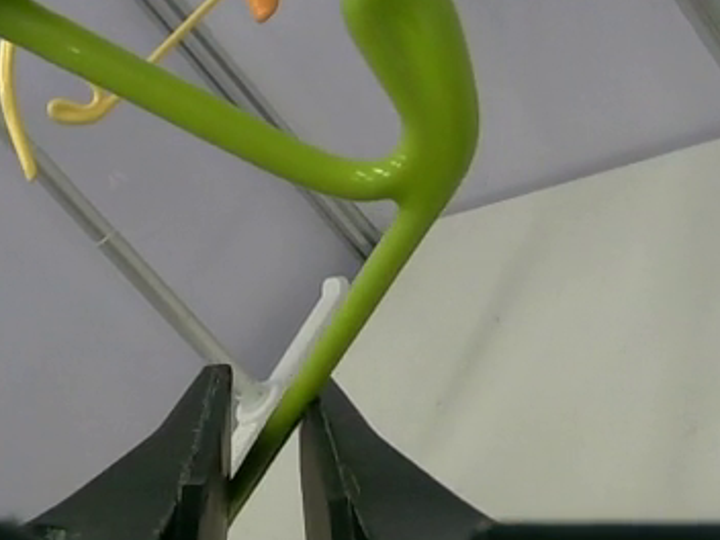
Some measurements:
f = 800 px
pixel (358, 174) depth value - 3.8 in
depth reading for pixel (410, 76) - 3.4 in
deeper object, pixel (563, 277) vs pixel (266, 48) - pixel (266, 48)
